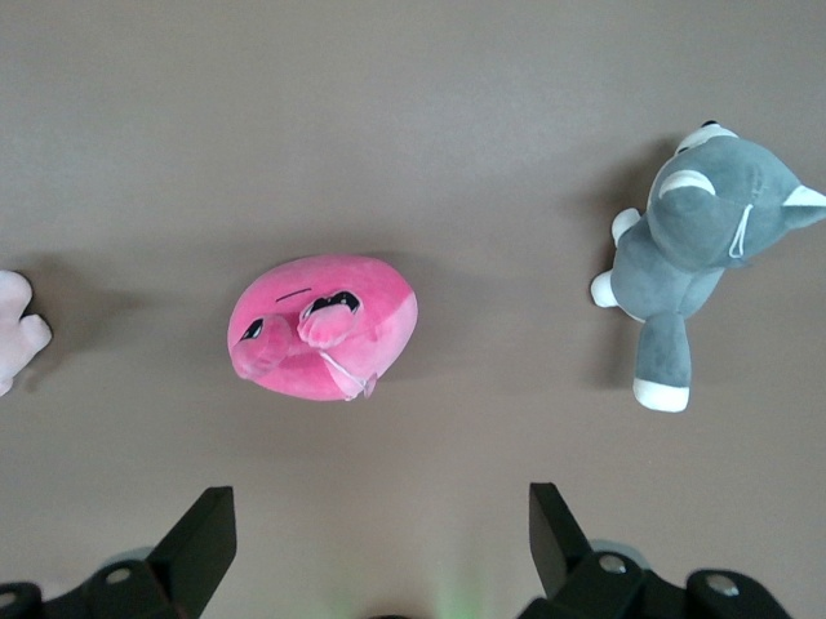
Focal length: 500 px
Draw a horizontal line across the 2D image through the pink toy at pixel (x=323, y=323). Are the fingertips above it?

no

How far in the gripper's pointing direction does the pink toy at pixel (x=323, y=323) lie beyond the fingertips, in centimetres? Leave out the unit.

22.8

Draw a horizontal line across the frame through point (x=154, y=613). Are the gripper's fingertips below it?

no

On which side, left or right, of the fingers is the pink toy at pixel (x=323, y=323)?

left

